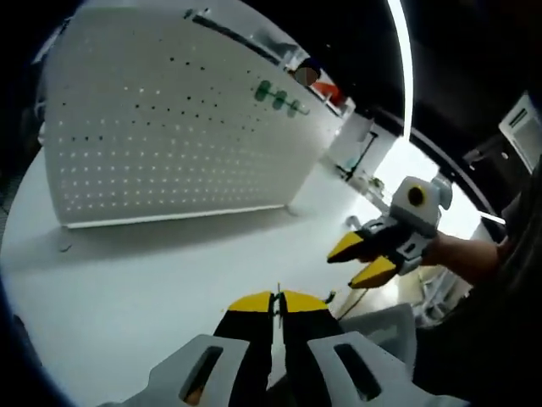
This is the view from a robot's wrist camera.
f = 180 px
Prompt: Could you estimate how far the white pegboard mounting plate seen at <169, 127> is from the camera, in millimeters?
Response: approx. 231 mm

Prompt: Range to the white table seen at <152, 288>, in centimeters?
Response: approx. 22 cm

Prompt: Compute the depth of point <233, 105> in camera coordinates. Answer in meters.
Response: approx. 0.28 m

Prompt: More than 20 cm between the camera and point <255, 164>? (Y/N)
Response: Y

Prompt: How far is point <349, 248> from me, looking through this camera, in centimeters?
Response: approx. 17 cm

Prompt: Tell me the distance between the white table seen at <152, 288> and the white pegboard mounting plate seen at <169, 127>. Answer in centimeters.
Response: approx. 26 cm

